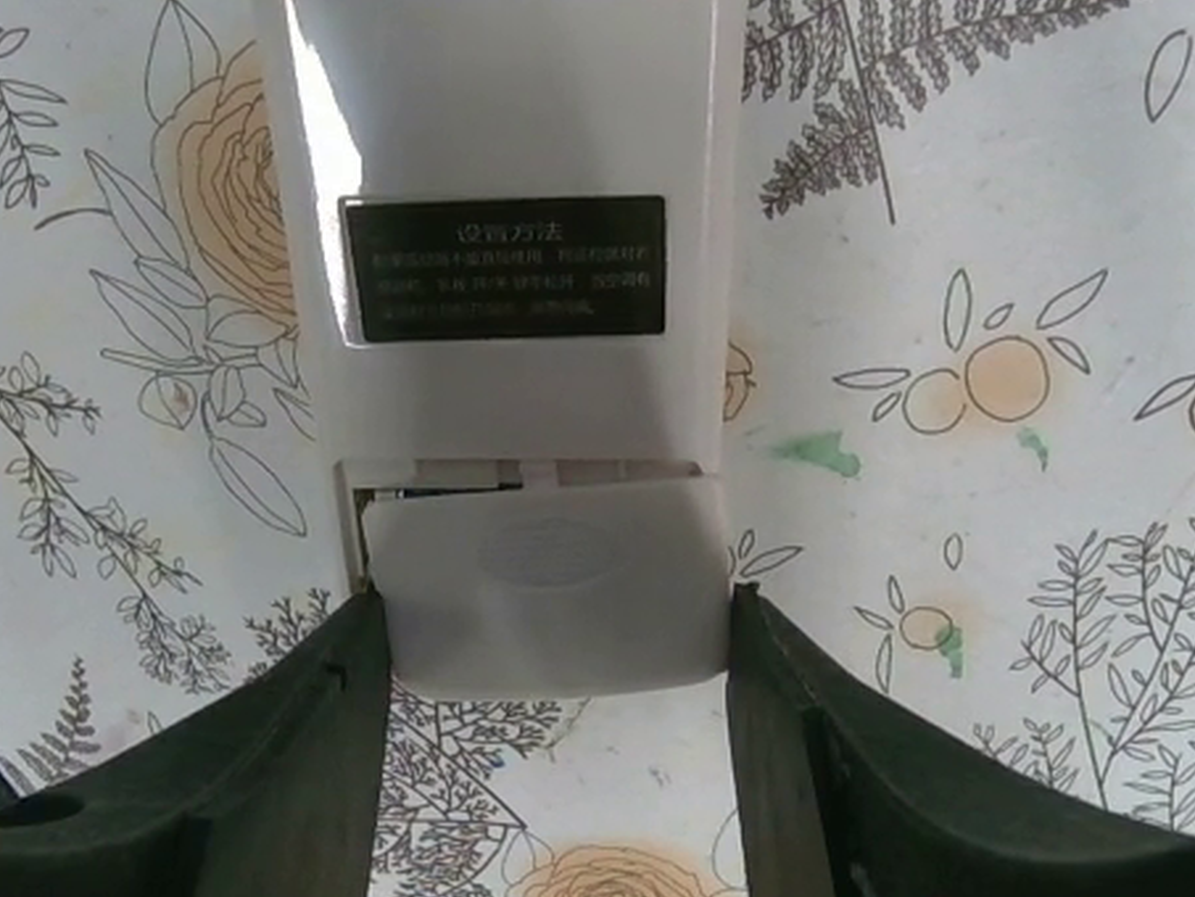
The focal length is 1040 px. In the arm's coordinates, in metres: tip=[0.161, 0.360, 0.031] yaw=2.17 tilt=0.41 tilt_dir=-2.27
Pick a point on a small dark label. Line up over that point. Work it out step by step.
Small dark label: at (476, 267)
Spot straight below the gripper: (563, 617)
Offset right in the image ≈ -0.009 m
Offset up in the image ≈ 0.053 m
Image right, in the arm's axes = (cos(yaw), sin(yaw)) = (cos(2.17), sin(2.17)) = (-0.564, 0.826)
Image up, in the arm's axes = (-sin(yaw), cos(yaw)) = (-0.826, -0.564)
Move = offset right * image right + offset up * image up = -0.009 * (-0.564, 0.826) + 0.053 * (-0.826, -0.564) = (-0.039, -0.037) m
New position = tip + move = (0.161, 0.360) + (-0.039, -0.037) = (0.122, 0.323) m
Length of the move = sqrt((-0.039)^2 + (-0.037)^2) = 0.054 m
Already lined up (within 0.02 m)? 0.054 >= 0.02, so no
